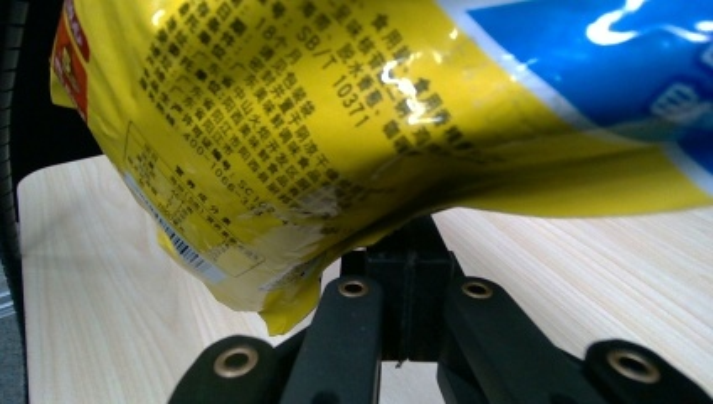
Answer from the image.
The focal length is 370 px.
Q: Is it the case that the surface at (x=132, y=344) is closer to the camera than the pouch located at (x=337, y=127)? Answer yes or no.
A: no
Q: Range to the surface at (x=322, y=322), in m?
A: Approximately 0.062 meters.
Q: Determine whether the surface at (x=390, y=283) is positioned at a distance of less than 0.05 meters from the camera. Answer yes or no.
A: no
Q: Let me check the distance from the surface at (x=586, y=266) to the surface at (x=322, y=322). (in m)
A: Somewhere around 0.293 meters.
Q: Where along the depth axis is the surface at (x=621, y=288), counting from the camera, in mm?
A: 271 millimeters from the camera.
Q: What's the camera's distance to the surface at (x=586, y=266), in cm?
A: 28.5 centimeters, roughly.
